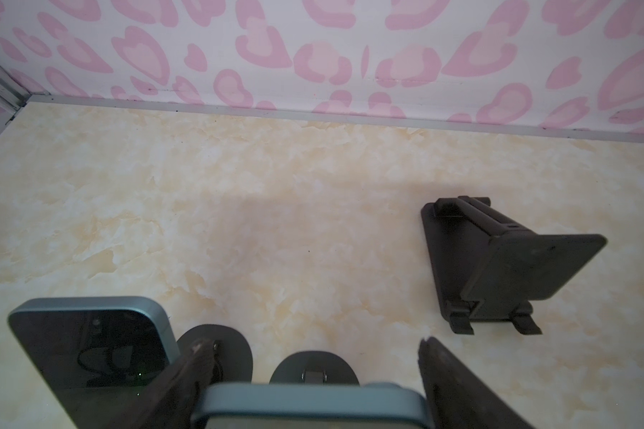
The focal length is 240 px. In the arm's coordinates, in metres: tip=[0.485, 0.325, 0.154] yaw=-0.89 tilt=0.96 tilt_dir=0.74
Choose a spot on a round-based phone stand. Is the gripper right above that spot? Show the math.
Round-based phone stand: pixel (314, 365)
Where the gripper would land: (323, 353)
Gap right in the image ≈ -0.008 m
Gap up in the image ≈ -0.009 m
Image right, in the arm's axes = (cos(yaw), sin(yaw)) = (cos(-0.89), sin(-0.89)) = (0.629, -0.777)
Image up, in the arm's axes = (-sin(yaw), cos(yaw)) = (0.777, 0.629)
Move = gap right * image right + gap up * image up = -0.008 * (0.629, -0.777) + (-0.009) * (0.777, 0.629) = (-0.012, 0.001) m
Target = tip + move = (0.485, 0.325) + (-0.012, 0.001) = (0.473, 0.326) m
Length of the move = sqrt((-0.012)^2 + 0.001^2) = 0.012 m
Lined up (within 0.02 m)? 0.012 < 0.02, so yes
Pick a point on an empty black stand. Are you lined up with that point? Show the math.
Empty black stand: pixel (492, 267)
Where the gripper would land: (323, 353)
Gap right in the image ≈ 0.119 m
Gap up in the image ≈ 0.047 m
Image right, in the arm's axes = (cos(yaw), sin(yaw)) = (cos(-0.89), sin(-0.89)) = (0.629, -0.777)
Image up, in the arm's axes = (-sin(yaw), cos(yaw)) = (0.777, 0.629)
Move = gap right * image right + gap up * image up = 0.119 * (0.629, -0.777) + 0.047 * (0.777, 0.629) = (0.111, -0.063) m
Target = tip + move = (0.485, 0.325) + (0.111, -0.063) = (0.596, 0.262) m
Length of the move = sqrt(0.111^2 + (-0.063)^2) = 0.128 m
Lined up (within 0.02 m)? 0.128 >= 0.02, so no
